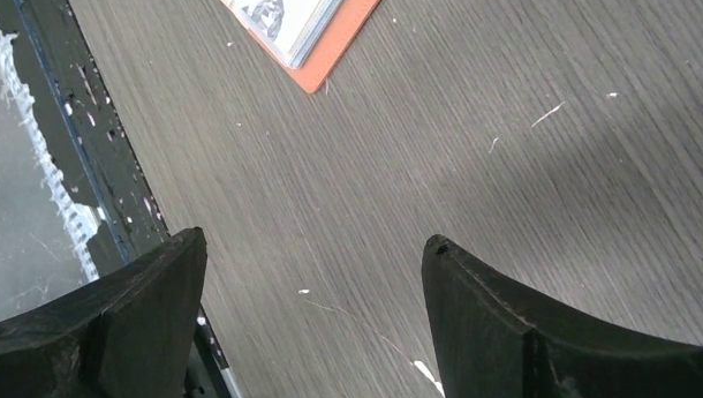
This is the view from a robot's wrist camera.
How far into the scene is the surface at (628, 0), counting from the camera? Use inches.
7.7in.
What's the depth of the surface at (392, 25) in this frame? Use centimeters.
24.6cm.
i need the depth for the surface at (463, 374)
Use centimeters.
11.1cm.
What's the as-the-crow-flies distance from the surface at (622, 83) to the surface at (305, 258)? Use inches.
7.4in.
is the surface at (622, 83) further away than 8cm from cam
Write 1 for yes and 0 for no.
1
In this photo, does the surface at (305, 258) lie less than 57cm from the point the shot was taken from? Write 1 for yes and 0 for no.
1
